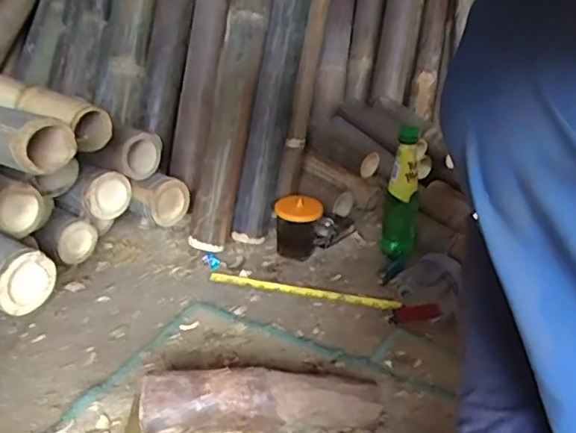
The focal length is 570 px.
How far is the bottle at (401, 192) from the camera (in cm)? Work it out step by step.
Edge pixels: (411, 125), (394, 259)
Real size ≈ 22.2 cm
Size in pixels = √((411 − 394)² + (259 − 125)²) = 135 px
Distance = focal length × real size / size in pixels = 570 × 22.2 / 135 = 93.7 cm
